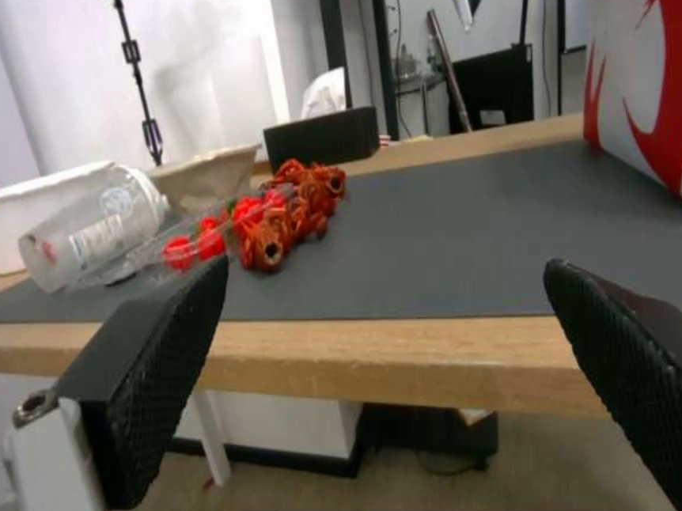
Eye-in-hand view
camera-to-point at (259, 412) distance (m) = 1.268
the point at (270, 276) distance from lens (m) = 0.346
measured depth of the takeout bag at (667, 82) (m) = 0.277
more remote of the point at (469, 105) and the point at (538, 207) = point at (469, 105)
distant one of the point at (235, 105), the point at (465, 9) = point at (465, 9)
